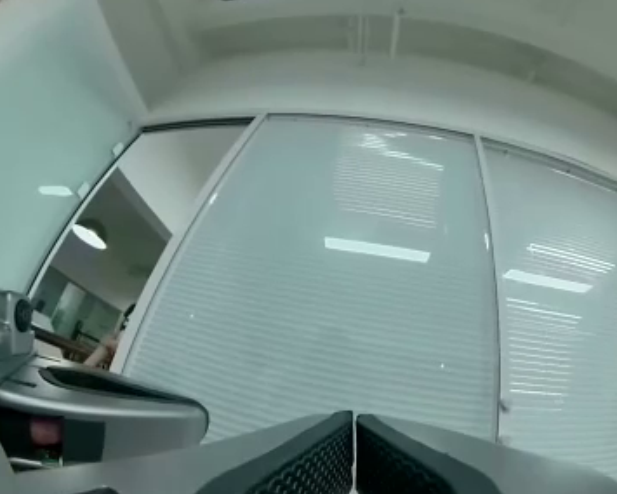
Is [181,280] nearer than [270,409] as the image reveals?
No

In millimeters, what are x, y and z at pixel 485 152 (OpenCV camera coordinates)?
(835, -487, 1070)

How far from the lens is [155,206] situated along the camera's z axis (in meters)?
2.061

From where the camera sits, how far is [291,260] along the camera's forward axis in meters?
0.852

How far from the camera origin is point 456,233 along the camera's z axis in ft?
2.655

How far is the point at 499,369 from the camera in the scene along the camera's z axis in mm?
531

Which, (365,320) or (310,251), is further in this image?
(310,251)

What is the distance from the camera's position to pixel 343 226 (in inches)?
35.25

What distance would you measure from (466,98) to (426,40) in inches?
32.79

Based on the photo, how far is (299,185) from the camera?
1.050 metres

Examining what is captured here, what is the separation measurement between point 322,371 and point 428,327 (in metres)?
0.316

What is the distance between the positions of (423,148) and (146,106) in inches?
77.87

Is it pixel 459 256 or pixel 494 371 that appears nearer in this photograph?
pixel 494 371

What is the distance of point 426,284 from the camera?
722 millimetres

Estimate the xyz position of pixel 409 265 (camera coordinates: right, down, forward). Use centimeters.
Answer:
(31.1, 5.3, 76.9)

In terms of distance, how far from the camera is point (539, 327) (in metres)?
0.571

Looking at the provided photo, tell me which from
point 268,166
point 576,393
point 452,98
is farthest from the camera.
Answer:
point 452,98

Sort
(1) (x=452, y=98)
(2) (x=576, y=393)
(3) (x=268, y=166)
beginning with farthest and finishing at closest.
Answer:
(1) (x=452, y=98) → (3) (x=268, y=166) → (2) (x=576, y=393)

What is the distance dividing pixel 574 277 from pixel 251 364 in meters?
1.123

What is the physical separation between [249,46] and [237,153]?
1.734 metres

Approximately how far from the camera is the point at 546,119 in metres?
1.251

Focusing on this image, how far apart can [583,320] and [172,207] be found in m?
2.713

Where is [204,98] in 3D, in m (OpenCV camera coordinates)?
(-0.750, -1.046, 1.736)
